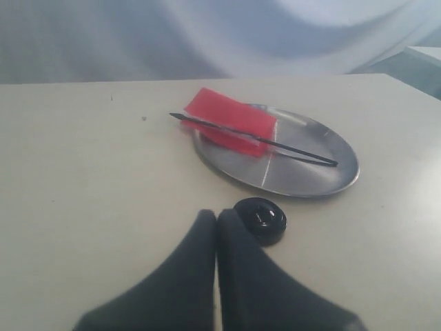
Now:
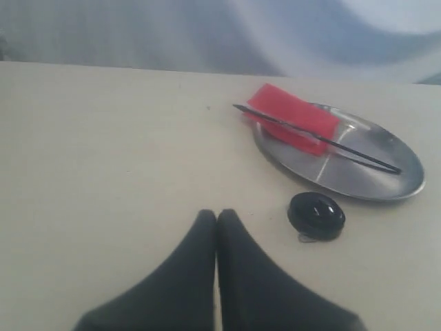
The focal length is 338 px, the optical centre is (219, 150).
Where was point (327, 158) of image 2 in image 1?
[269, 158]
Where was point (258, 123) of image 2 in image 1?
[196, 130]
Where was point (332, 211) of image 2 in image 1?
[273, 214]
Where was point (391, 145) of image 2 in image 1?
[327, 139]
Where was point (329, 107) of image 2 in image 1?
[266, 107]
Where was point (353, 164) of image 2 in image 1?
[293, 162]
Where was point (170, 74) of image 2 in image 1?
[101, 86]
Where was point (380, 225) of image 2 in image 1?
[321, 220]
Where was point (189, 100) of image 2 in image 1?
[123, 112]
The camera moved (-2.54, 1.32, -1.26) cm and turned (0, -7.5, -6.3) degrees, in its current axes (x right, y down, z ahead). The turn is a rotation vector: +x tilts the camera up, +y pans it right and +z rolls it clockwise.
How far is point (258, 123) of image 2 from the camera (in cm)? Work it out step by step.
Same point in image 1: (196, 130)
Lens distortion: small
Without the rotation = (196, 130) rotated by (0, 7.5, 6.3) degrees = (243, 130)
Parallax in x = 243 - 258 = -15 px
Pixels from centre = 243 - 219 = 24 px
Depth = (focal length × move right - pixels from centre × move ahead) / parallax = (338 × (-2.54) - 24 × (-1.26)) / (-15) = (-858.52 - (-30.24)) / (-15) = -828.28 / (-15) = 55.2 cm
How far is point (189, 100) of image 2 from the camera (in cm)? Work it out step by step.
Same point in image 1: (123, 112)
Lens distortion: small
Without the rotation = (123, 112) rotated by (0, 7.5, 6.3) degrees = (174, 105)
Parallax in x = 174 - 189 = -15 px
Pixels from centre = 174 - 219 = -45 px
Depth = (focal length × move right - pixels from centre × move ahead) / parallax = (338 × (-2.54) - (-45) × (-1.26)) / (-15) = (-858.52 - 56.7) / (-15) = -915.22 / (-15) = 61.0 cm
